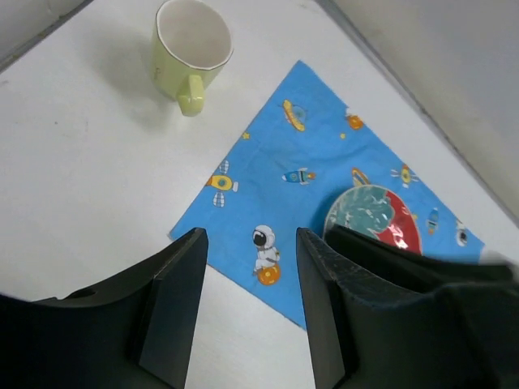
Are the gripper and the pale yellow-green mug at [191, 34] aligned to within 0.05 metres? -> No
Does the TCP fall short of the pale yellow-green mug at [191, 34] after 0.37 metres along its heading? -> No
